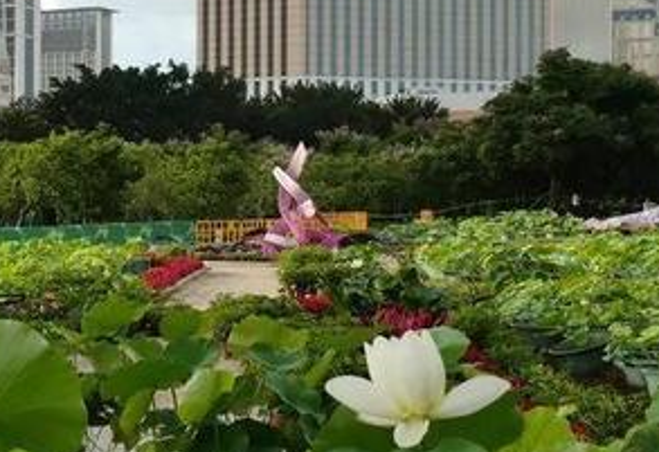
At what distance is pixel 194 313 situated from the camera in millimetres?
1898

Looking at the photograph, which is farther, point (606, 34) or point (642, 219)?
point (606, 34)

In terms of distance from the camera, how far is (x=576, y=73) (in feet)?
89.0

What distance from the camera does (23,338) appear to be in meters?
1.05

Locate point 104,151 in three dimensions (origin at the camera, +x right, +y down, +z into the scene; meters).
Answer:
(-3.16, -1.05, 20.03)

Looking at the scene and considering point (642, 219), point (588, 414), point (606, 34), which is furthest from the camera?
point (606, 34)

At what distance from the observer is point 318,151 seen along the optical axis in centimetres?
2997

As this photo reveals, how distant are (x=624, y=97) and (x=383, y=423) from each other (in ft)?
87.9

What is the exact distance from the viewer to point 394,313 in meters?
6.17

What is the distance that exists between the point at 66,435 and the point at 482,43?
225ft

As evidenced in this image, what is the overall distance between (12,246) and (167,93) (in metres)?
26.0

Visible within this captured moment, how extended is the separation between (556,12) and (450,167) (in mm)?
45585

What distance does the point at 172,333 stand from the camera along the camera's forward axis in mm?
1822

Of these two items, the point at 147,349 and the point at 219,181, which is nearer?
the point at 147,349

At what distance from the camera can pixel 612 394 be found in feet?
16.1

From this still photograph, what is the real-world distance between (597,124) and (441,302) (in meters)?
19.6

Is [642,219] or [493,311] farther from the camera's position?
[642,219]

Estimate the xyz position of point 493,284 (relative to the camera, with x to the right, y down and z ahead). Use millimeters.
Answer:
(870, 313, 7775)

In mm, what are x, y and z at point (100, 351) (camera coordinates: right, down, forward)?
(-288, 159, 1790)

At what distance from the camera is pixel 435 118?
40768mm

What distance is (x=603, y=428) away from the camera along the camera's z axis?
14.4 feet

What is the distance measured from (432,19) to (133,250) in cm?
5673

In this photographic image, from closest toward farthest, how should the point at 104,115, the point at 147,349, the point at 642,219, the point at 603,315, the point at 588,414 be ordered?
1. the point at 147,349
2. the point at 588,414
3. the point at 603,315
4. the point at 642,219
5. the point at 104,115
